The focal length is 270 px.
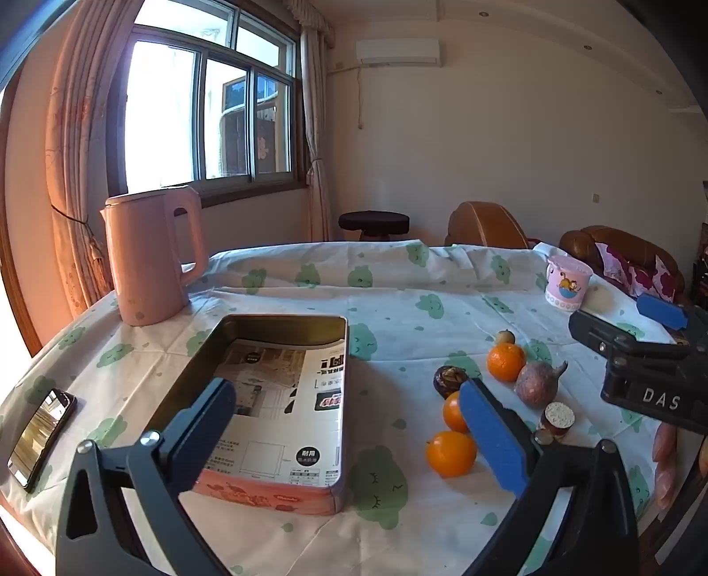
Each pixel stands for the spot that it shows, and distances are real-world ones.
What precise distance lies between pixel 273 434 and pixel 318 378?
0.080 meters

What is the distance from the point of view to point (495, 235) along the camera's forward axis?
122.8 centimetres

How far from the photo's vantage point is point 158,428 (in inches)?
6.10

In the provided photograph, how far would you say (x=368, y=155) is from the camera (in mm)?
2313

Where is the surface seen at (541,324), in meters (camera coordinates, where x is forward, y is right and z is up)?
(0.350, 0.311, -0.035)

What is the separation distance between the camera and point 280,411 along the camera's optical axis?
231 millimetres

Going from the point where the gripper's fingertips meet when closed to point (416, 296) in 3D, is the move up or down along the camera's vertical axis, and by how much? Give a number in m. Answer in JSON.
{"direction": "up", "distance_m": 0.046}

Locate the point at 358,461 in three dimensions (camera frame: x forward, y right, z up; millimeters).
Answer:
(185, 9, -123)

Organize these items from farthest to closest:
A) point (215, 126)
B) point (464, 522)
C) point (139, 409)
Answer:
point (215, 126)
point (139, 409)
point (464, 522)

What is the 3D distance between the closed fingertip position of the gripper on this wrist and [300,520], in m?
0.118

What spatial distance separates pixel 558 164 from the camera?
5.716ft

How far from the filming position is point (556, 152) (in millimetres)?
1694

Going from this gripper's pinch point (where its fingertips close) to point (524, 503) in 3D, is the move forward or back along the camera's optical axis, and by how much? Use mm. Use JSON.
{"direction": "back", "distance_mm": 90}

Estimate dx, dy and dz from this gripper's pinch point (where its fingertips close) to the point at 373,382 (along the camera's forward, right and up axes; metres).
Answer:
(0.136, 0.028, -0.046)

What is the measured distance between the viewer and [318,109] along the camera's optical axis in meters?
1.919

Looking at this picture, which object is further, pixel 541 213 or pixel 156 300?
pixel 541 213

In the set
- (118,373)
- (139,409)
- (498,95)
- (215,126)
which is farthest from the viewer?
(498,95)

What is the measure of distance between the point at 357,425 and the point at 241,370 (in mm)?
144

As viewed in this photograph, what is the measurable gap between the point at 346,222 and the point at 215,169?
3.636 ft

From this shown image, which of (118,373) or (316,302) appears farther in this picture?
(316,302)

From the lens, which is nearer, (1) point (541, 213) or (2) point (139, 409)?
(2) point (139, 409)

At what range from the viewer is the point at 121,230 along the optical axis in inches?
11.65

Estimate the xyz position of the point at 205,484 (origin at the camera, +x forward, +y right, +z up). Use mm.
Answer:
(134, -95, -121)

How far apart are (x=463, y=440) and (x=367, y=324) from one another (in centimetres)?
21.8

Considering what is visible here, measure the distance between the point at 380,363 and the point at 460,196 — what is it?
245.2cm

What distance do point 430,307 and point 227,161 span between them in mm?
1687

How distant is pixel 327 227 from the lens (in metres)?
2.429
